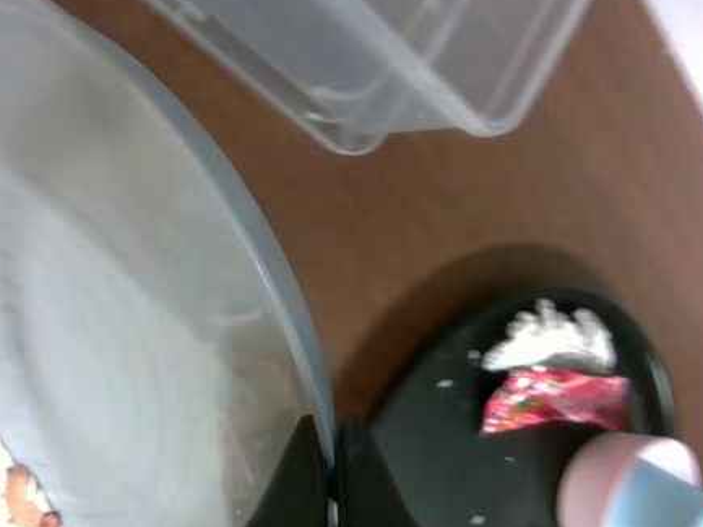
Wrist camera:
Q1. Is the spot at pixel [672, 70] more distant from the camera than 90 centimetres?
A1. no

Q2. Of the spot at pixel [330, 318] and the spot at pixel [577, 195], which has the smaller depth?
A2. the spot at pixel [330, 318]

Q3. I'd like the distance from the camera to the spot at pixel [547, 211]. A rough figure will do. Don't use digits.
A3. thirty-nine centimetres

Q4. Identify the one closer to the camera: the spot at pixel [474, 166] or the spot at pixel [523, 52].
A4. the spot at pixel [523, 52]

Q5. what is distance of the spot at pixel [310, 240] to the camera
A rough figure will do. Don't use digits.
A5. twenty-nine centimetres

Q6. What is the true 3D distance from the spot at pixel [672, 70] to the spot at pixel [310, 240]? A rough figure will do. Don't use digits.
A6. thirty-eight centimetres

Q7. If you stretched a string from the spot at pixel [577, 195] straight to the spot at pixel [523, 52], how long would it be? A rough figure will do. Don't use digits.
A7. twenty centimetres

